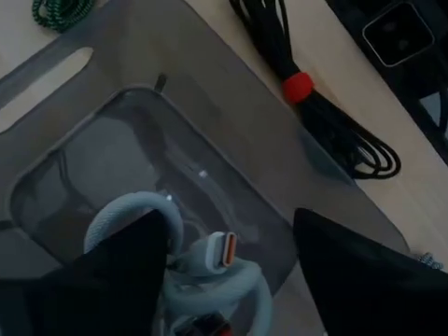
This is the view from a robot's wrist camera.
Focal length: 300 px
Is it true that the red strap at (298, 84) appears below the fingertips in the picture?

No.

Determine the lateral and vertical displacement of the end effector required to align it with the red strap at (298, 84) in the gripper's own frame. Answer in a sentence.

To center the red strap at (298, 84) on the tool axis, the gripper moves 0.055 m to the right and 0.039 m up.

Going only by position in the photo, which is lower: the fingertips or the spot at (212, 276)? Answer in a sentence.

In the photo, the spot at (212, 276) appears lower than the fingertips.

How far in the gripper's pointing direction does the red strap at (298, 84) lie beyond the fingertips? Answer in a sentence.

Moving straight along its axis, the tool tip reaches the level of the red strap at (298, 84) after 0.139 m.

